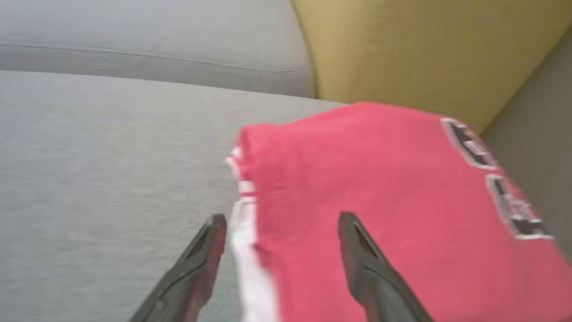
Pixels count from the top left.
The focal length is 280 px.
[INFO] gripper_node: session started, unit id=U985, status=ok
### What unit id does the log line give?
U985

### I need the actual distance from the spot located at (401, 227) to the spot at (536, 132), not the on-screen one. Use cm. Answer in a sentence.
The straight-line distance between the spot located at (401, 227) and the spot at (536, 132) is 45.3 cm.

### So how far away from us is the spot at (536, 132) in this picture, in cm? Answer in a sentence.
The spot at (536, 132) is at a depth of 44.2 cm.

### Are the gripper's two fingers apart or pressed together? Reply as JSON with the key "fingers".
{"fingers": "apart"}

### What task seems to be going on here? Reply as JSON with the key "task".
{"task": "reaching with a gripper to handle or pick up a cloth item"}

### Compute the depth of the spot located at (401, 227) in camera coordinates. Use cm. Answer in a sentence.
The photo places the spot located at (401, 227) at a depth of 14.2 cm.

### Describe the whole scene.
A grey upholstered seat, which looks like a sofa, fills most of the view, with a mustard-yellow cushion at the back. A red fabric item with white along one edge and black-and-white patches lies on the right side. Two dark gripper fingers reach in from the bottom, and the picture is a little blurry.

